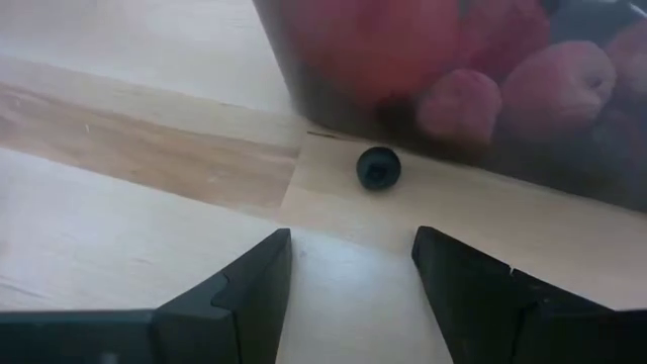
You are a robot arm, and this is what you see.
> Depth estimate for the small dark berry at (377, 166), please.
109 millimetres
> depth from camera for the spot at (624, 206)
105 millimetres
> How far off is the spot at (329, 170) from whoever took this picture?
115 millimetres
